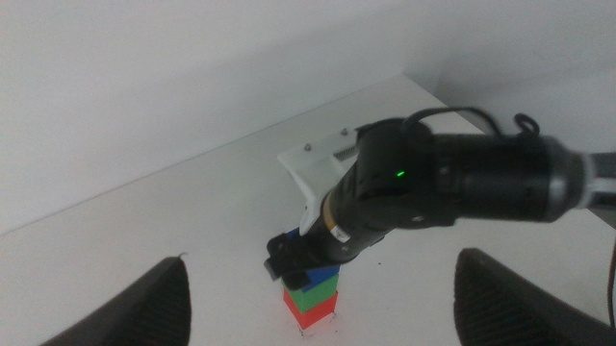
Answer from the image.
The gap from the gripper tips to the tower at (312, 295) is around 40.0 cm.
